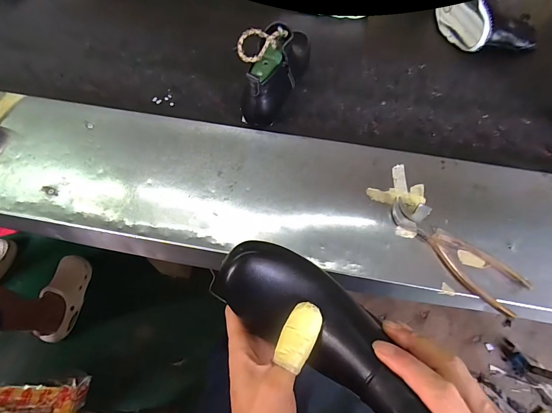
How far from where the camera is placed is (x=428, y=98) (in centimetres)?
63.0

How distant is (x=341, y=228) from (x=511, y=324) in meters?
0.87

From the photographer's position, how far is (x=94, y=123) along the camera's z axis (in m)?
0.54

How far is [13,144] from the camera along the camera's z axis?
53.2 cm

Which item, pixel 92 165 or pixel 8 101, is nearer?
pixel 92 165

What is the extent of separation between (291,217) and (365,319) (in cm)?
19.6

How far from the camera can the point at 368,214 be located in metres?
0.46

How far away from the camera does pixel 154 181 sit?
1.623 feet

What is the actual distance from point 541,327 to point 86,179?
122.1cm

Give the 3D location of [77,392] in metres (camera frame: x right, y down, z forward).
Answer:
(-0.353, 0.331, 0.567)

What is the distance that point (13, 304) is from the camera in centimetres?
90.3

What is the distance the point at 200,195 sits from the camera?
479 millimetres

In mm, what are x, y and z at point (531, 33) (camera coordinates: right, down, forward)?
(530, -359, 661)

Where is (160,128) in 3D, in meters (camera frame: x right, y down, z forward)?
(-0.195, -0.132, 0.537)

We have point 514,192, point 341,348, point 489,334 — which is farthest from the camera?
point 489,334

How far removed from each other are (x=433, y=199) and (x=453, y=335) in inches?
28.13

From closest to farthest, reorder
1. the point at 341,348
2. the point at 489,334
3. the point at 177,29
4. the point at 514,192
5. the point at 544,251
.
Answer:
the point at 341,348, the point at 544,251, the point at 514,192, the point at 177,29, the point at 489,334

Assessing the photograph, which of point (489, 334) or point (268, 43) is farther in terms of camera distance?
point (489, 334)

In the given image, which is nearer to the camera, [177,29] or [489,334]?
[177,29]

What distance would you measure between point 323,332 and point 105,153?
0.44 metres

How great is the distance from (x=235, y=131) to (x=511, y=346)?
0.99 m

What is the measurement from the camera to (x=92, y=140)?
524 millimetres

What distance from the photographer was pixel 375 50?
0.70 metres
